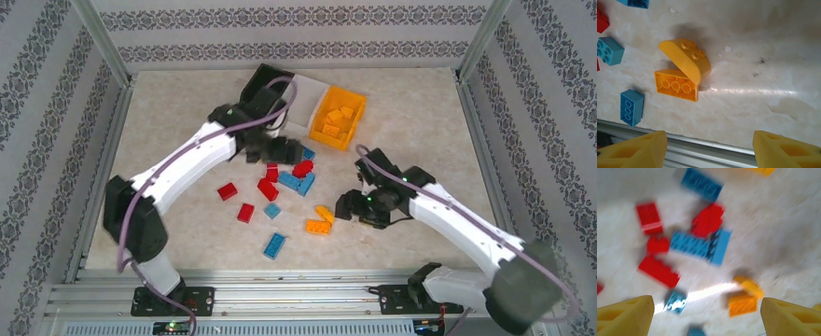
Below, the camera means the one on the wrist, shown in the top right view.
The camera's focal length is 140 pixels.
**Question:** Relative to the gripper's current aim, how far over and up or down is the curved orange brick at (686,58)?
**Answer:** Left 2.4 cm, then up 3.5 cm.

**Question:** Question for the scene: gripper goes 17 cm ahead in its facing direction — is the curved orange brick at (686,58) still beyond it?
**Answer:** No.

